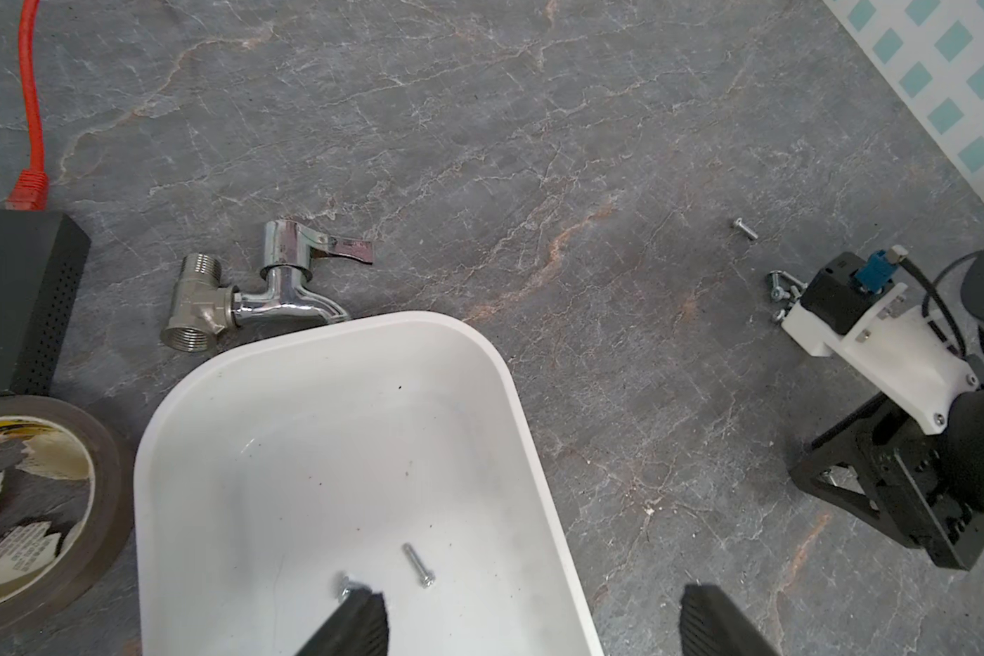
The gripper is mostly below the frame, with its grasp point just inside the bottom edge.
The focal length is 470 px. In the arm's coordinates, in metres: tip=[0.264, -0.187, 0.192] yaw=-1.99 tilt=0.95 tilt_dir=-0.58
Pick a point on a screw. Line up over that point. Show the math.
Screw: pixel (424, 576)
Spot straight below the gripper: (455, 608)
Offset right in the image ≈ -0.018 m
Offset up in the image ≈ 0.014 m
Image right, in the arm's axes = (cos(yaw), sin(yaw)) = (cos(-1.99), sin(-1.99)) = (-0.407, -0.913)
Image up, in the arm's axes = (-sin(yaw), cos(yaw)) = (0.913, -0.407)
Move = offset right × image right + offset up × image up = -0.018 × (-0.407, -0.913) + 0.014 × (0.913, -0.407) = (0.020, 0.011) m
Goal = tip + move = (0.264, -0.187) + (0.020, 0.011) = (0.284, -0.176) m
Length of the move = √(0.020² + 0.011²) = 0.023 m
Already lined up (within 0.02 m)? 0.023 ≥ 0.02, so no
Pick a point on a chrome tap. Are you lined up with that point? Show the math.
Chrome tap: pixel (209, 309)
Spot straight below the gripper: (455, 608)
Offset right in the image ≈ -0.149 m
Offset up in the image ≈ 0.140 m
Image right, in the arm's axes = (cos(yaw), sin(yaw)) = (cos(-1.99), sin(-1.99)) = (-0.407, -0.913)
Image up, in the arm's axes = (-sin(yaw), cos(yaw)) = (0.913, -0.407)
Move = offset right × image right + offset up × image up = -0.149 × (-0.407, -0.913) + 0.140 × (0.913, -0.407) = (0.188, 0.079) m
Goal = tip + move = (0.264, -0.187) + (0.188, 0.079) = (0.452, -0.108) m
Length of the move = √(0.188² + 0.079²) = 0.204 m
Lined up (within 0.02 m)? 0.204 ≥ 0.02, so no
